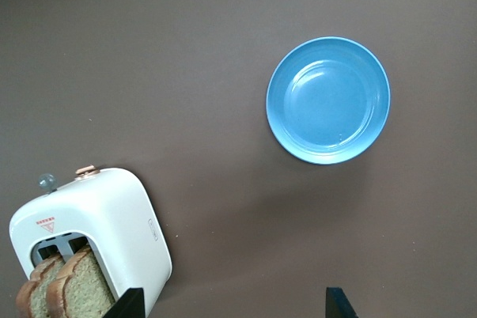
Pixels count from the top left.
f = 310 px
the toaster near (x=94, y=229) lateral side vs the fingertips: Left.
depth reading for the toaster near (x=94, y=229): 38.3 cm.
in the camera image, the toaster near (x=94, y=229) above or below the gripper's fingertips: Above.
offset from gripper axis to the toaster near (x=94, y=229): 19.3 cm left and 2.3 cm down.
